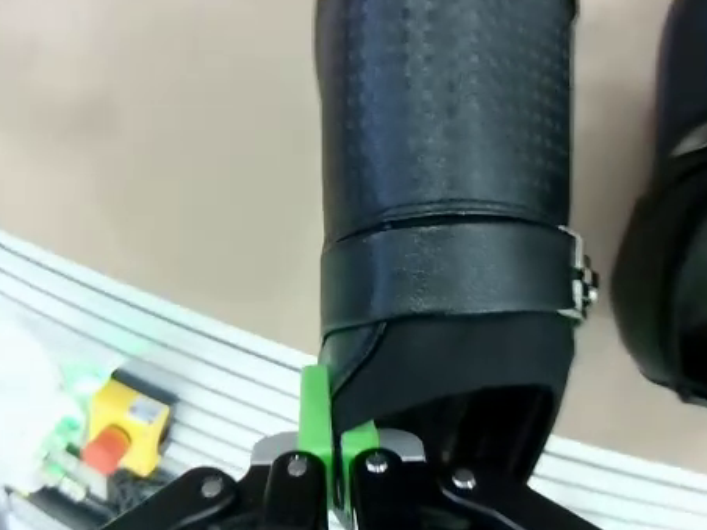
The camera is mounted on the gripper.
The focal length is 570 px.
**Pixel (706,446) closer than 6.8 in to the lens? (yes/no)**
No

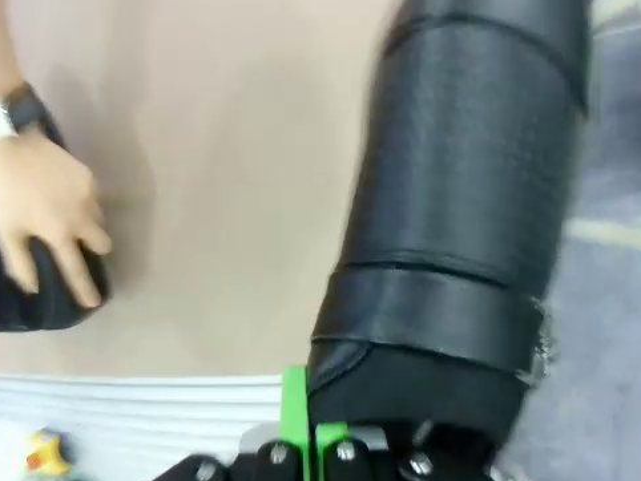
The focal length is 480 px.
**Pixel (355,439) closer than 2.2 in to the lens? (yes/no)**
No

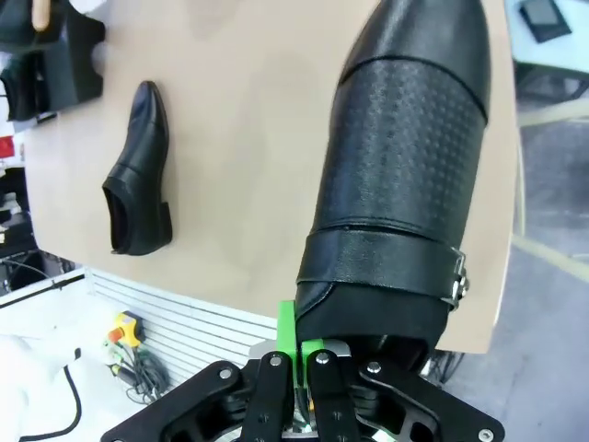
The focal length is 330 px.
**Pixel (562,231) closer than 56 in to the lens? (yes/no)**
Yes

